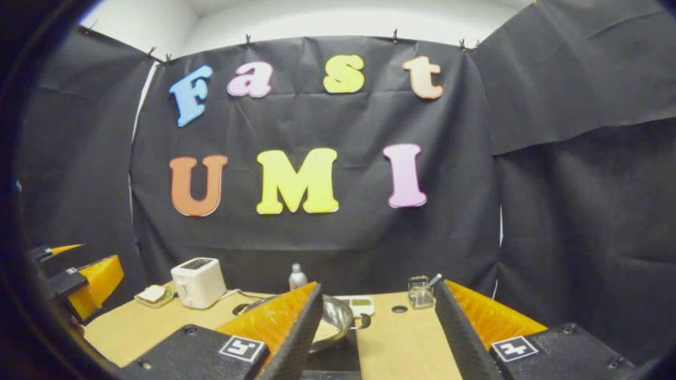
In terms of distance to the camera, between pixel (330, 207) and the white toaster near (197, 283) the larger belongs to pixel (330, 207).
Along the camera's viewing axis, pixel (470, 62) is 40.1 inches out.
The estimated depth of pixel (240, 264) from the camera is 38.6 inches.
